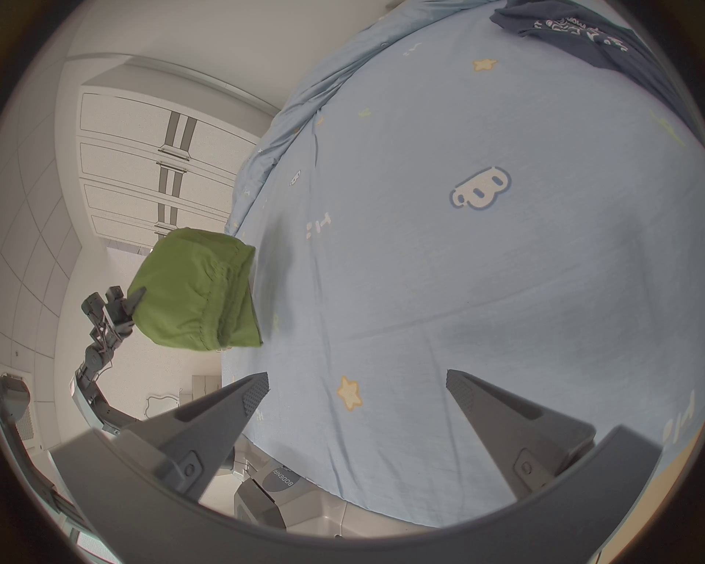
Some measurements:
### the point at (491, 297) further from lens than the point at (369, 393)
no

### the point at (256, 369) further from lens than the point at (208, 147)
no

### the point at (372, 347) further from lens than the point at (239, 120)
no

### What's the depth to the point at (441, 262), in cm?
14.9

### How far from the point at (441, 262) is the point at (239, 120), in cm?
147.6

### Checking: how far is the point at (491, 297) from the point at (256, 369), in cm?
46.5

